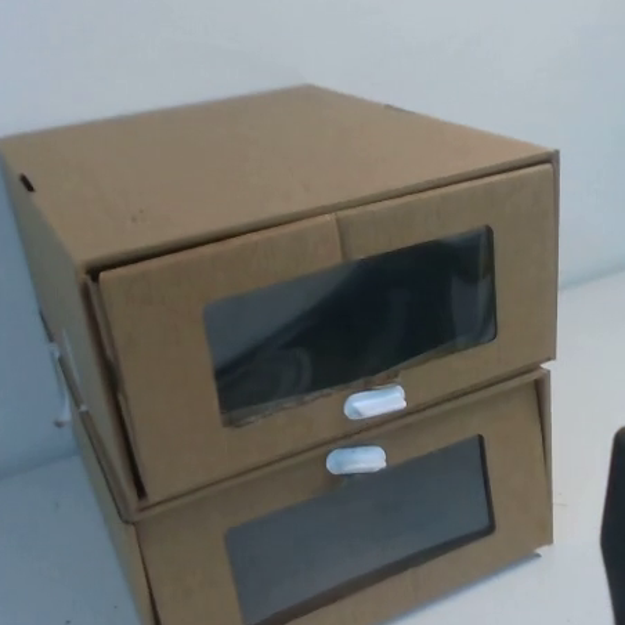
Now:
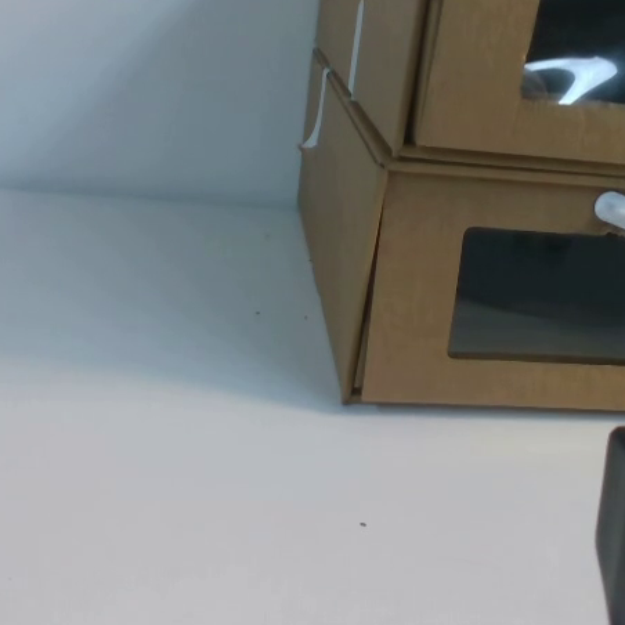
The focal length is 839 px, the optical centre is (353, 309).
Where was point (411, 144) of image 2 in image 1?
[145, 499]
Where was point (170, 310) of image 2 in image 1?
out of view
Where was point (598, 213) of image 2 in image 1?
[331, 470]
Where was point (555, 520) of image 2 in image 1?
out of view
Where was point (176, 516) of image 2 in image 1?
out of view
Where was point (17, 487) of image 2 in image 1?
out of view
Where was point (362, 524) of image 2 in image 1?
out of view
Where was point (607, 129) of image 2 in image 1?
[309, 419]
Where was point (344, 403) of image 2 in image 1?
out of view
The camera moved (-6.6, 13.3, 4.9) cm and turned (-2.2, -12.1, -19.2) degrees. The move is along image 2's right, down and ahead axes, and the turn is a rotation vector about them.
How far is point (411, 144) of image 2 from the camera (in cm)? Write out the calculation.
In image 1: (145, 499)
Lens distortion: small
Without the rotation = (145, 499) rotated by (2.2, 12.1, 19.2) degrees = (281, 413)
Shift in y = 413 − 144 = 269 px
Pixels from centre = 413 − 309 = 104 px
Depth = (focal length × move down − pixels from centre × move ahead) ÷ shift = (839 × 13.3 − 104 × 4.9) ÷ 269 = (11158.7 − 509.6) ÷ 269 = 10649.1 ÷ 269 = 39.6 cm
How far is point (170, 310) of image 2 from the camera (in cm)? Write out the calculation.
In image 1: out of view, so can't triangulate
Estimated depth ≈ 57.6 cm
